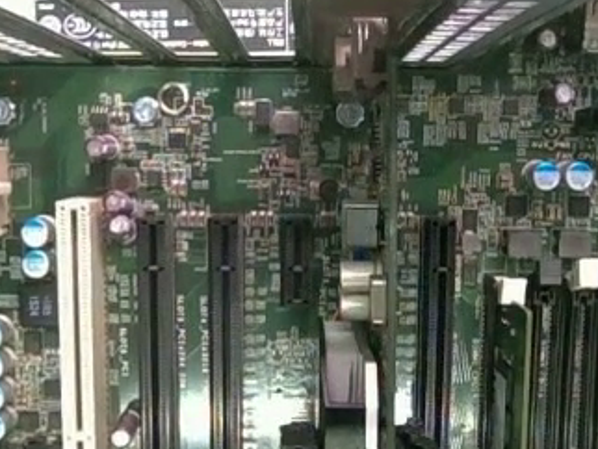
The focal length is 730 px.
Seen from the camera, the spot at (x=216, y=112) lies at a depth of 21.2cm.
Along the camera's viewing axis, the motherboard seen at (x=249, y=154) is 21.3cm out.
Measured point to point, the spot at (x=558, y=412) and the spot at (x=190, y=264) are 11.9cm apart.
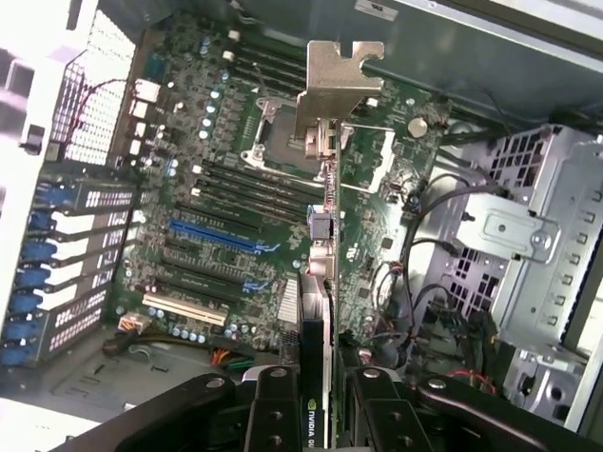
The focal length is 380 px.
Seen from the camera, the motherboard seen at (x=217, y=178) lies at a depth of 38.2cm.
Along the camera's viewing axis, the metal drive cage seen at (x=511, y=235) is 31.8cm out.
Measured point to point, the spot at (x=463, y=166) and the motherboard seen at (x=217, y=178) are 26.4cm apart.
